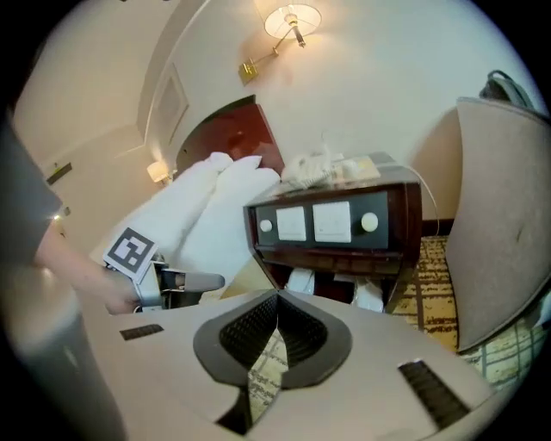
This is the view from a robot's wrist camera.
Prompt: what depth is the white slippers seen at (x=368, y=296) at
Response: 341 millimeters.

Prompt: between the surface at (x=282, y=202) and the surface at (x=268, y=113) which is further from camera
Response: The surface at (x=268, y=113).

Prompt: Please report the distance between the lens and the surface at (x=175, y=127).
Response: 1023 millimeters.

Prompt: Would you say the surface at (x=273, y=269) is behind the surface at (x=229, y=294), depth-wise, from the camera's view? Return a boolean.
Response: True

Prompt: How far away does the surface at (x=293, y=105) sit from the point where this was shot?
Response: 535 millimeters.

